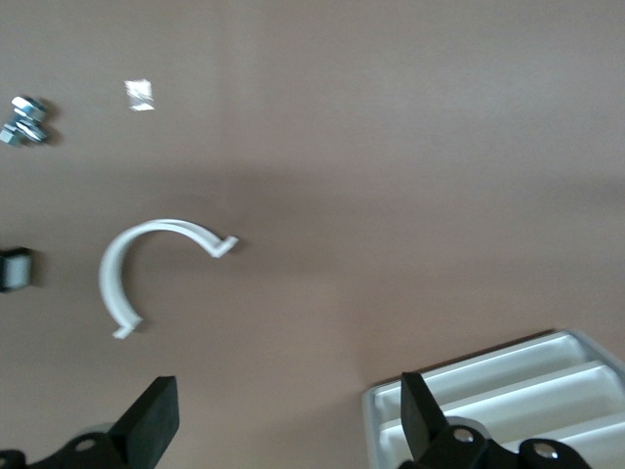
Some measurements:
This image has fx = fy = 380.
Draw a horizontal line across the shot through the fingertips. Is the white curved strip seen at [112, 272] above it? Yes.
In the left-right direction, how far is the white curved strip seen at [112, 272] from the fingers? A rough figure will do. 24 cm to the left.
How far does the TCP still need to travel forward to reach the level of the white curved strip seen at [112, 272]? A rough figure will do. Roughly 30 cm.
